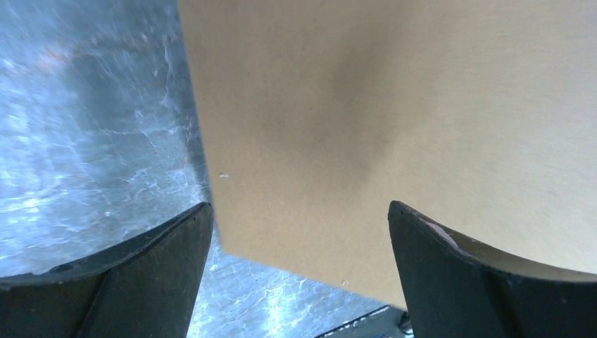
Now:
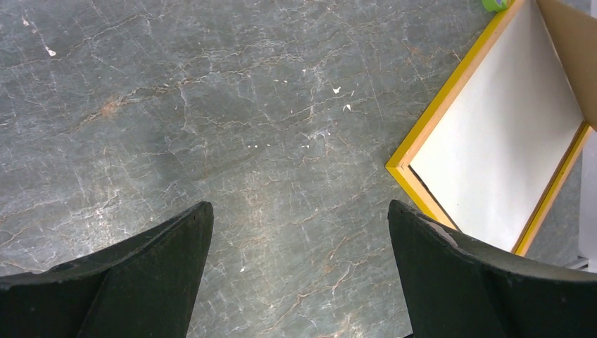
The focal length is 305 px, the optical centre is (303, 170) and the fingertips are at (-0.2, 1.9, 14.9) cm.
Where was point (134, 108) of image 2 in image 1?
[93, 66]
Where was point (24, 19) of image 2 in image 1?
out of view
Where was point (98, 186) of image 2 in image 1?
[31, 170]
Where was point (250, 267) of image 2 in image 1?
[221, 265]
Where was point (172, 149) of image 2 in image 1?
[145, 128]
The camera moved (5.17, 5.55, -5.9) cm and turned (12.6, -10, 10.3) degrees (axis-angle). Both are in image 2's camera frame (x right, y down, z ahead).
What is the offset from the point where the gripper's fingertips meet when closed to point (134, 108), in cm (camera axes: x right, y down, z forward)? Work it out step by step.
Match in image 1: (93, 66)
Lens distortion: small
Corrected for the turn = (93, 66) rotated by (-12.6, 10, -10.3) degrees = (162, 172)
Parallax in y = 172 - 108 = 64 px
Pixels from centre = 172 - 170 = 2 px
Depth = (focal length × move down - pixels from centre × move ahead) / parallax = (305 × 5.55 - 2 × (-5.9)) / 64 = (1692.75 - (-11.8)) / 64 = 1704.55 / 64 = 26.6 cm
Right of the camera ≈ -14.9 cm
Down from the camera ≈ -5.5 cm
Offset = (right, down, depth) - fingertips = (-14.9, -5.5, 26.6) - (-0.2, 1.9, 14.9) = (-14.7, -7.4, 11.7) cm
Between the fingers? no
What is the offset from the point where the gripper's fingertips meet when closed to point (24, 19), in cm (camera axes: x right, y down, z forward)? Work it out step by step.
Match in image 1: out of view, so can't triangulate
Estimated depth ≈ 23.2 cm
Right of the camera ≈ -21.4 cm
Down from the camera ≈ -11.6 cm
Offset = (right, down, depth) - fingertips = (-21.4, -11.6, 23.2) - (-0.2, 1.9, 14.9) = (-21.2, -13.5, 8.3) cm
Between the fingers? no
